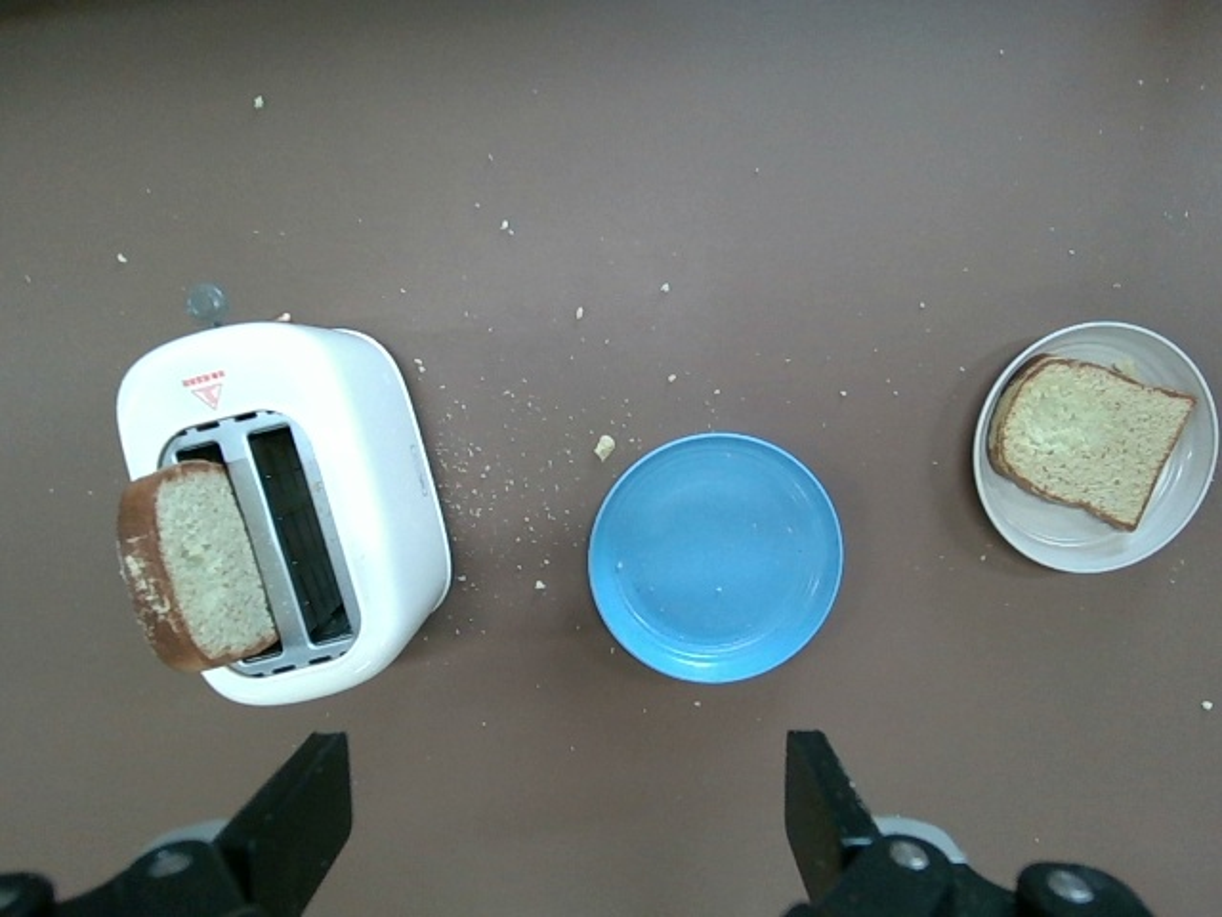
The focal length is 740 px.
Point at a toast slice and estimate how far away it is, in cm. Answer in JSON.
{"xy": [1083, 438], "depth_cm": 57.3}
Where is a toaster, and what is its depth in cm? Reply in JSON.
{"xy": [302, 411], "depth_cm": 41.1}
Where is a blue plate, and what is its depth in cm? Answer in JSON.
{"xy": [715, 543], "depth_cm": 58.8}
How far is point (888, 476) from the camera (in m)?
0.59
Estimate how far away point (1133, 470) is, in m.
0.57
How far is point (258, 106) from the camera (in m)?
0.54
